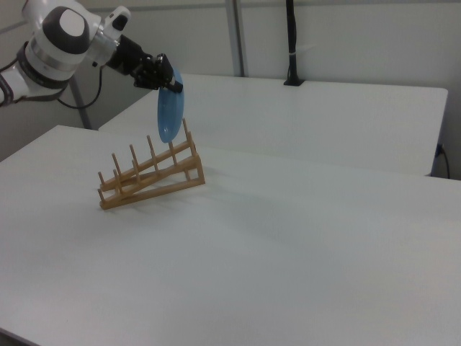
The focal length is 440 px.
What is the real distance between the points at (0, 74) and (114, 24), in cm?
24.4
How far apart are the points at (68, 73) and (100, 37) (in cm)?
10.9
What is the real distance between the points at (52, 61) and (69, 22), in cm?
7.9
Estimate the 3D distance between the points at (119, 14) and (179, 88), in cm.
21.4
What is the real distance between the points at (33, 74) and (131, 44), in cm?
21.7
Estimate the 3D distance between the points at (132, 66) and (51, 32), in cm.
19.6
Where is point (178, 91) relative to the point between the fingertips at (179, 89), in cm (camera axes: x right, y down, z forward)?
-0.3, 0.5, 0.0
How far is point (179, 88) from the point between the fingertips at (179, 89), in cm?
1.4
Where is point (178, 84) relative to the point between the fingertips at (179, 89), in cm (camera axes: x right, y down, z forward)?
0.1, -0.6, -2.0
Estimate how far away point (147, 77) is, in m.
1.005
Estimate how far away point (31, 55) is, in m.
0.819
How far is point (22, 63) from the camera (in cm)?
83.9
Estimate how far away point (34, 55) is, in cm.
81.5
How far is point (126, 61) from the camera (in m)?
0.942
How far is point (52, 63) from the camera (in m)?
0.815
